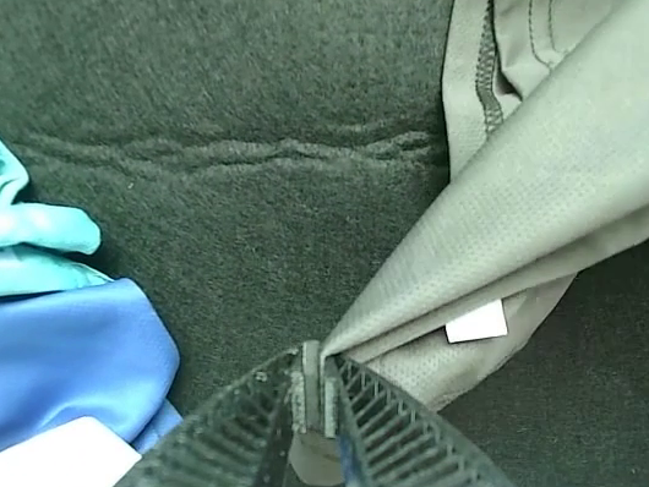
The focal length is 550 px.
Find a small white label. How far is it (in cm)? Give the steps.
Position in the image: (478, 322)
Edge pixels: (445, 330), (504, 317)
Size in the image = √((504 − 445)² + (330 − 317)²) = 60 px
Physical size ≈ 1.7 cm
Depth = focal length × physical size ÷ size in the image = 550 × 1.7 ÷ 60 = 15.6 cm
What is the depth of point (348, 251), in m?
0.195
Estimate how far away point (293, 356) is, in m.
0.130
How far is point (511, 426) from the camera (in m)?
0.207
